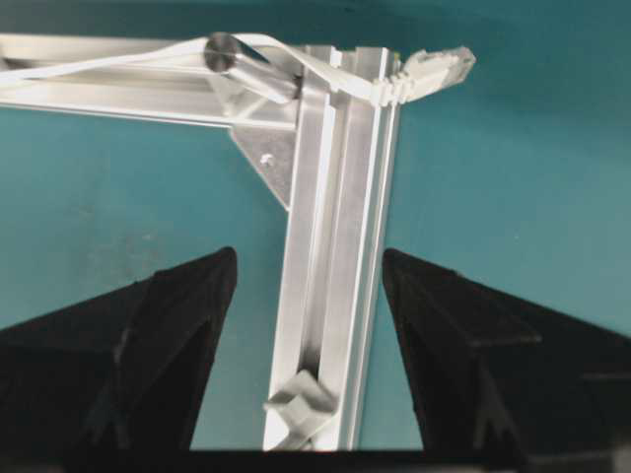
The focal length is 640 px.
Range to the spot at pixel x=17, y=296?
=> About 31.4 cm.
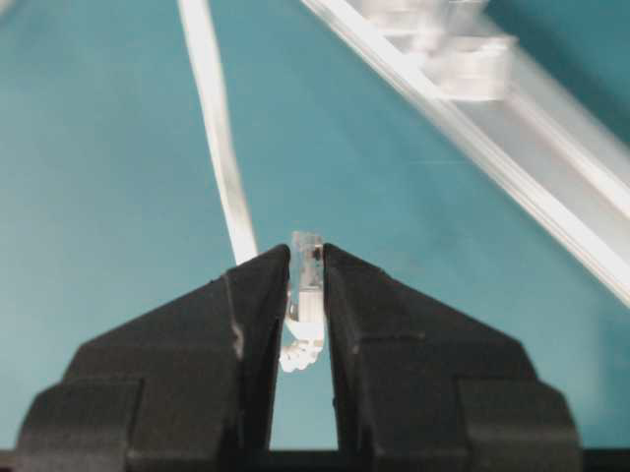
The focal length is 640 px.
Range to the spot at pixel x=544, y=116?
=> About 20.6 cm.
